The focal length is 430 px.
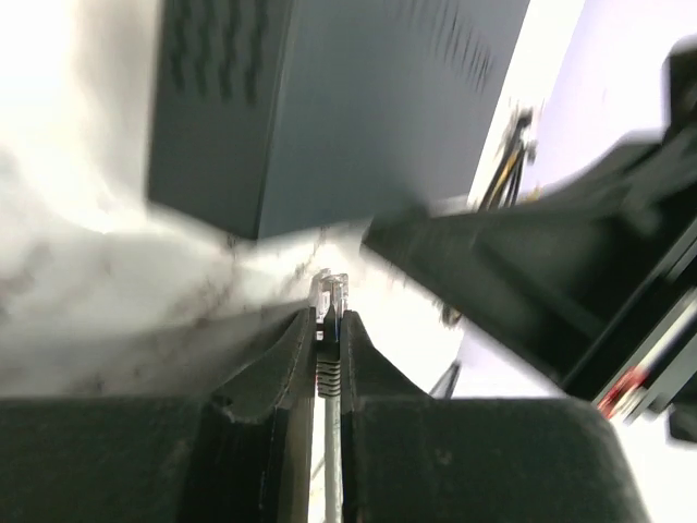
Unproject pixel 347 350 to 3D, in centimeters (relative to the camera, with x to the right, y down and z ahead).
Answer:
(-0.1, 2.0, 10.3)

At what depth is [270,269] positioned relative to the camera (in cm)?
12.0

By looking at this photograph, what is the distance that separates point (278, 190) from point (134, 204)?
0.029 meters

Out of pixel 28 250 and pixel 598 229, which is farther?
pixel 598 229

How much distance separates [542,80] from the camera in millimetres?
488

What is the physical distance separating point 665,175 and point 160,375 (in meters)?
0.154

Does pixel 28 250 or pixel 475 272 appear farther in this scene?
pixel 475 272

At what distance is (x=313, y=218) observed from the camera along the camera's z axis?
0.079 metres

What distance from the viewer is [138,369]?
8.8cm

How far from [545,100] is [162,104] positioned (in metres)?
0.632

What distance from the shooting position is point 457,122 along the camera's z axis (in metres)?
0.140

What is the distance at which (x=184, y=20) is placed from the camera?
0.061 m

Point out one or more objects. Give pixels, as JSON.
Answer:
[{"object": "clear plug", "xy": [332, 292]}]

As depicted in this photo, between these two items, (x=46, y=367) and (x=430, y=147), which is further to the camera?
(x=430, y=147)

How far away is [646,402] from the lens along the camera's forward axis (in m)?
0.129

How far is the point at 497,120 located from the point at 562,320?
0.235 m

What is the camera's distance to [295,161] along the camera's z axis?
66mm

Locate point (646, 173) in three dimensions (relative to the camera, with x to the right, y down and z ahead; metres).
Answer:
(0.096, -0.030, 0.138)
